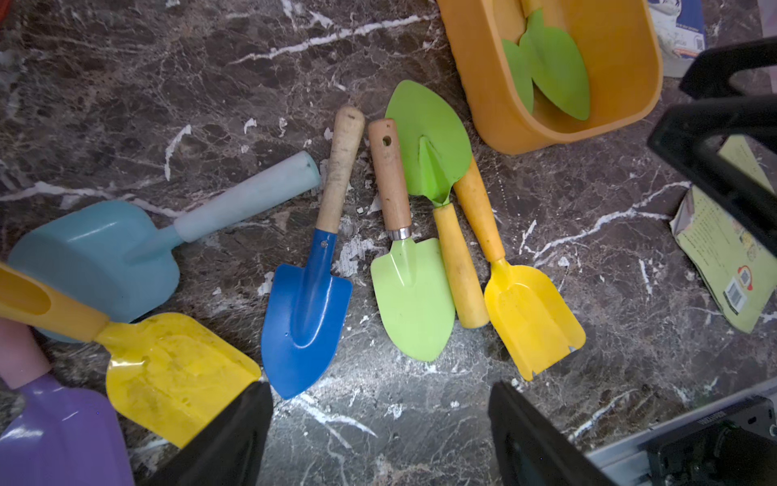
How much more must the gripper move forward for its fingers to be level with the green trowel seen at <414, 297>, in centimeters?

12.4cm

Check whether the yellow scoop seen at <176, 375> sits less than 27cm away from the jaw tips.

yes

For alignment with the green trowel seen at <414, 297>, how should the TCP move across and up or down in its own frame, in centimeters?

right 3.0cm, down 5.6cm

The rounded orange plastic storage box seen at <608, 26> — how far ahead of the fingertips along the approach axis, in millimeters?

253mm

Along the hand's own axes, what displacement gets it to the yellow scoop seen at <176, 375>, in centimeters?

left 14.4cm, down 7.9cm, forward 7.0cm

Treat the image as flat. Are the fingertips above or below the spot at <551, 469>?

above

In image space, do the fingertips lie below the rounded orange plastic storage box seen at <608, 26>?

yes

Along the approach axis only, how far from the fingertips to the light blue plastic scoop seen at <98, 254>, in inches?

3.7in

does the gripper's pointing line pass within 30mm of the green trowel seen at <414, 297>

no

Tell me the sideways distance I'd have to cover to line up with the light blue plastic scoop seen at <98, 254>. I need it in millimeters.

left 186mm

